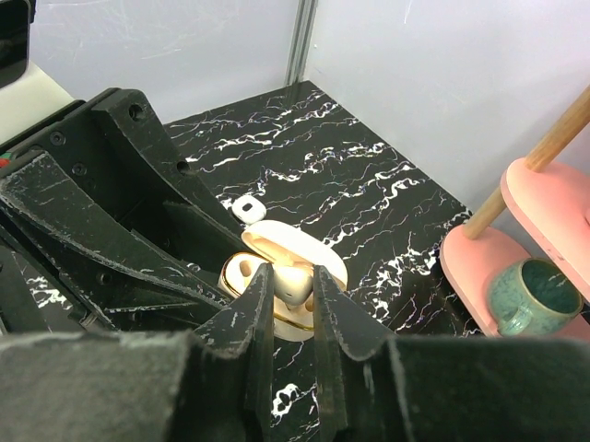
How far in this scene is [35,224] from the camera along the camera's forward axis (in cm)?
12.7

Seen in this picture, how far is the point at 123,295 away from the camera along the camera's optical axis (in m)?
0.171

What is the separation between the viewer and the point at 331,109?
0.850 meters

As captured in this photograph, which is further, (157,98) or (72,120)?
(157,98)

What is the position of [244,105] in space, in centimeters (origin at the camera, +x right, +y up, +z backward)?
(-11.9, 26.4, -79.6)

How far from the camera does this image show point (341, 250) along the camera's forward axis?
60.3 centimetres

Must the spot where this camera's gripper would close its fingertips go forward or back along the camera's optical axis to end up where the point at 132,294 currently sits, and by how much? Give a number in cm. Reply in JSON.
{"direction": "forward", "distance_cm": 2.2}

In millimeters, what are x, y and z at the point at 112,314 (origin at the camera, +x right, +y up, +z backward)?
(-89, -43, -171)

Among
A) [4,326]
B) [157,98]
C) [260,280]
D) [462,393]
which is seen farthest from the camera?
[157,98]

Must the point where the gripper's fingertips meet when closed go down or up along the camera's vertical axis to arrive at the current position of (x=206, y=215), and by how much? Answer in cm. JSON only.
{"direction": "up", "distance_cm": 2.4}

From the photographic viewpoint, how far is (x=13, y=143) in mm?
139

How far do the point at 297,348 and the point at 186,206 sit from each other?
36.6 cm

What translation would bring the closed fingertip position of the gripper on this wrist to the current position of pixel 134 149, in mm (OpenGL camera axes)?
(-71, 53, -10)

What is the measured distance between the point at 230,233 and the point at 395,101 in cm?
67.1

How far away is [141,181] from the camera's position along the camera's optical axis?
0.175 metres

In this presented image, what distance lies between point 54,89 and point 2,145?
0.035 meters

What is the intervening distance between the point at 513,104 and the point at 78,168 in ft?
2.094

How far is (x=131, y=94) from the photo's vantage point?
15.8 centimetres

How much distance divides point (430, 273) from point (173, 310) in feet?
1.707

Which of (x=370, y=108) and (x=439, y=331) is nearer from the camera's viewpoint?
(x=439, y=331)

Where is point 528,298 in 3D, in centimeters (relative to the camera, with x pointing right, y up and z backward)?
(30.4, -9.8, -47.2)

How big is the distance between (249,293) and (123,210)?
10.3 cm

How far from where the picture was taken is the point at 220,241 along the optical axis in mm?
179

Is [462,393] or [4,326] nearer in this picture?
[462,393]

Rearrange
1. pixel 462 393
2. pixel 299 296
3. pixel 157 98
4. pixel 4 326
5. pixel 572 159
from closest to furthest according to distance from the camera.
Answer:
1. pixel 462 393
2. pixel 299 296
3. pixel 4 326
4. pixel 572 159
5. pixel 157 98

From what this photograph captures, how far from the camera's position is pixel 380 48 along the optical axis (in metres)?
0.717

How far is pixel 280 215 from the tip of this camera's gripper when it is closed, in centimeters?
47.8
